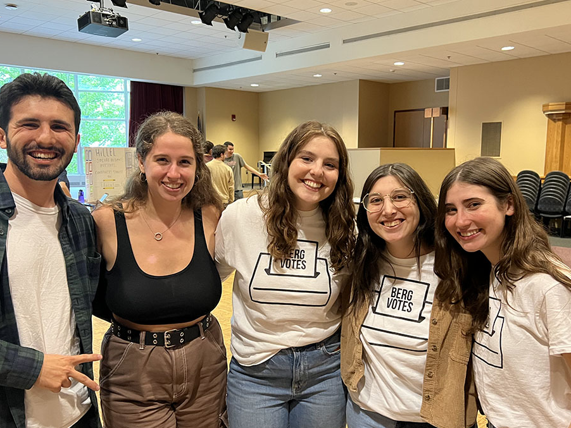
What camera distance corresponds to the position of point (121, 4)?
7.88m

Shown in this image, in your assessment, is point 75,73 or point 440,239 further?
point 75,73

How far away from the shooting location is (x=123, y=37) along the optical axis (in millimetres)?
11517

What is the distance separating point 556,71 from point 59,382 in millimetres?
10880

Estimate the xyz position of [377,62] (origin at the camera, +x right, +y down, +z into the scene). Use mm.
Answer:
(1928, -3177, 10698)

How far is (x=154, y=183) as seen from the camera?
1667 mm

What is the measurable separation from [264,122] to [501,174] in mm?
15495

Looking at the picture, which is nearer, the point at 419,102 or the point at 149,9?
the point at 149,9

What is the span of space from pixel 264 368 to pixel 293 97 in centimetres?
1440

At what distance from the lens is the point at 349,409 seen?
162cm

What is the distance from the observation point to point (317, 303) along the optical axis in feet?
5.33

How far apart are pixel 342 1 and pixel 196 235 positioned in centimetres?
757

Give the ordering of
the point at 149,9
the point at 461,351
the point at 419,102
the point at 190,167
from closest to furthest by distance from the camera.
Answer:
the point at 461,351 < the point at 190,167 < the point at 149,9 < the point at 419,102

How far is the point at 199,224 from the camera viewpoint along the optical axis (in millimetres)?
1770

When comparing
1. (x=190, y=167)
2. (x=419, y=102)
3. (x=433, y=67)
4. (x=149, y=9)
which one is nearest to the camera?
(x=190, y=167)

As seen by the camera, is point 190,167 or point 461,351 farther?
point 190,167

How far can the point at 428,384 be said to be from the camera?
1433 mm

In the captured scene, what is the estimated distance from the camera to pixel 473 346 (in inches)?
55.4

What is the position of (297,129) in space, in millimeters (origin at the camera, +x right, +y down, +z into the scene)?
(42, -287, 1730)

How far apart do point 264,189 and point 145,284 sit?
0.52 metres

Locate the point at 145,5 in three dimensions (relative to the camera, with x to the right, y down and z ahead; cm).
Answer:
(-232, -347, 855)

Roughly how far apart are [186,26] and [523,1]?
6122 millimetres

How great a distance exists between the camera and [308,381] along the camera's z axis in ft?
5.34
